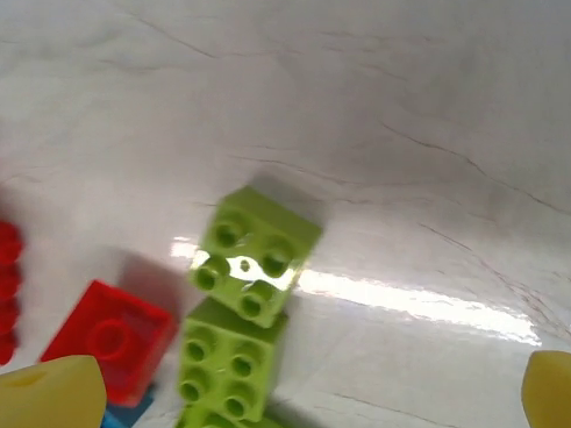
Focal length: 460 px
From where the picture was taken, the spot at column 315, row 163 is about 15 cm away.
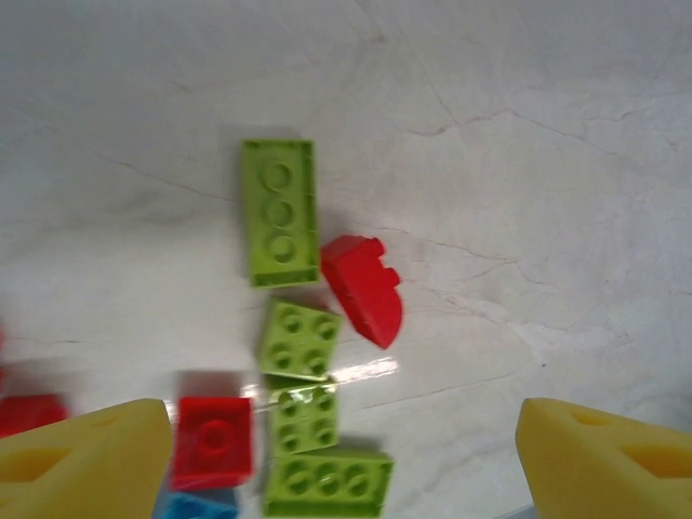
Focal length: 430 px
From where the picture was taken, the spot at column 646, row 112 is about 27 cm away.
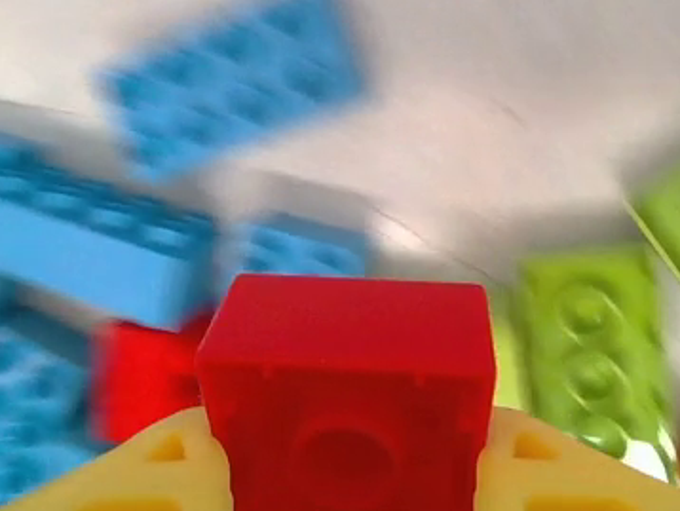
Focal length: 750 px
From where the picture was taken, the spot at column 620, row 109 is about 18 cm away.
